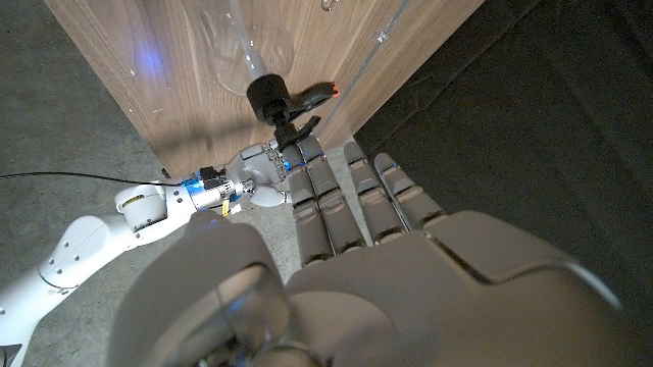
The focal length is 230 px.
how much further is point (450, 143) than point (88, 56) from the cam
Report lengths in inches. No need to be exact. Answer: 18
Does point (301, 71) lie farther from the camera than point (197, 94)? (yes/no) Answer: Yes
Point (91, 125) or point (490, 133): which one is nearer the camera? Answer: point (490, 133)
